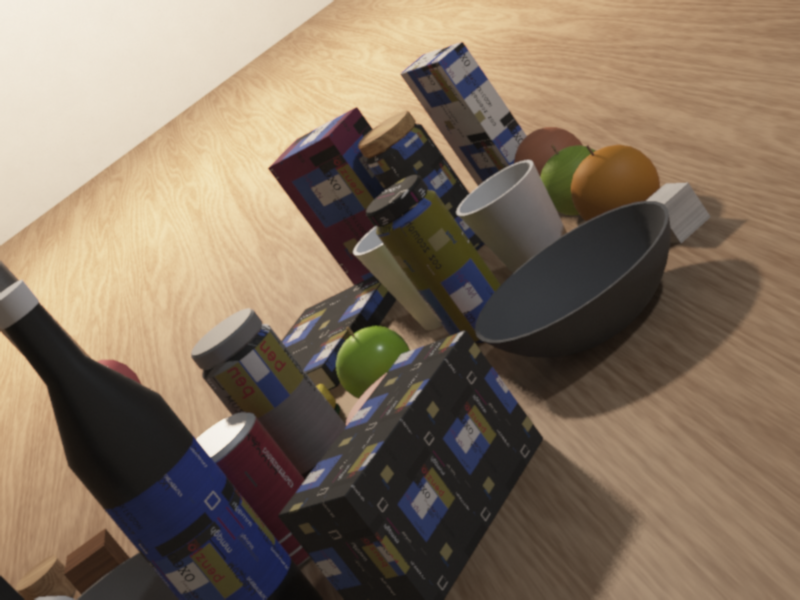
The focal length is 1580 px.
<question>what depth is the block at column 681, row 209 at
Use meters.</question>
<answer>1.2 m</answer>
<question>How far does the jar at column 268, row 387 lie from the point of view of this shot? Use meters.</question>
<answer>1.2 m</answer>
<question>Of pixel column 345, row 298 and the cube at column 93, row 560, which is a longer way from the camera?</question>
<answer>pixel column 345, row 298</answer>
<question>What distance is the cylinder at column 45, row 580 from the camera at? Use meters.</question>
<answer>1.4 m</answer>
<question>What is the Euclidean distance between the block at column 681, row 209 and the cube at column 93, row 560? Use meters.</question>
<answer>0.6 m</answer>
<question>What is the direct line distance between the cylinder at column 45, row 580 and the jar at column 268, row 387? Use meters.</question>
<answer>0.4 m</answer>
